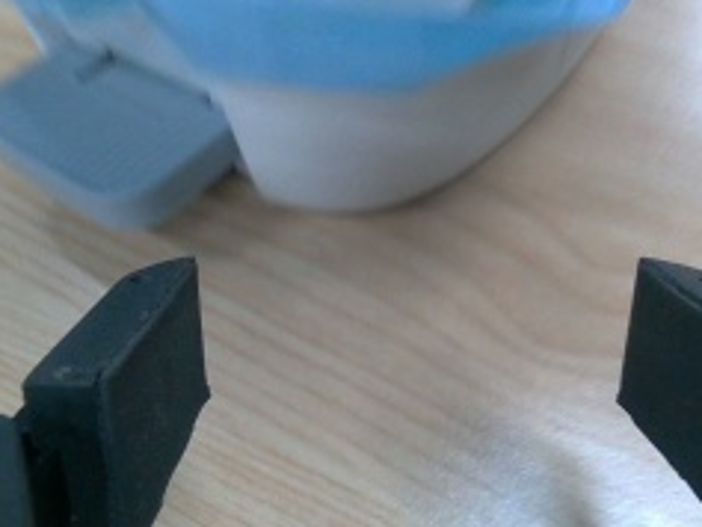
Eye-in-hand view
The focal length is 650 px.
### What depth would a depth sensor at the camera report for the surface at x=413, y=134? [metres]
0.143

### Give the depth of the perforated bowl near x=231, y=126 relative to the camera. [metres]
can't see any perforated bowl

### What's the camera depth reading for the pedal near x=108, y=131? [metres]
0.153

